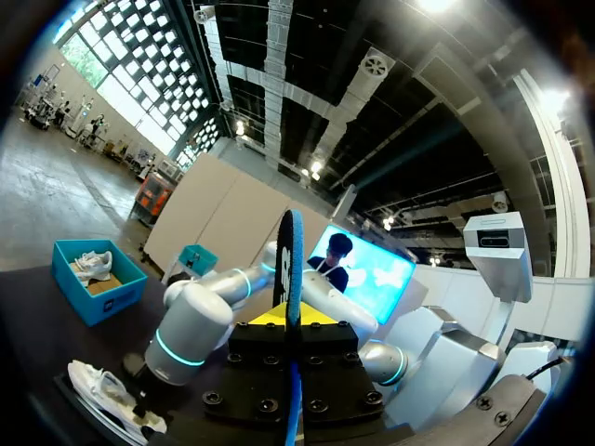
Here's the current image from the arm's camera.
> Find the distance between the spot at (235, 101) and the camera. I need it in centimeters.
Estimated at 625.8 cm.
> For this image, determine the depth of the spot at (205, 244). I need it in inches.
Estimated at 89.9 in.
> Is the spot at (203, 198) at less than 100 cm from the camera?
no
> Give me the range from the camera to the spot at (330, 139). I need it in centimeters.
524.9 cm from the camera.
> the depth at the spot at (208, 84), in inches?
The depth is 220.3 in.
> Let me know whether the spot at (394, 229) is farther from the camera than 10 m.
no
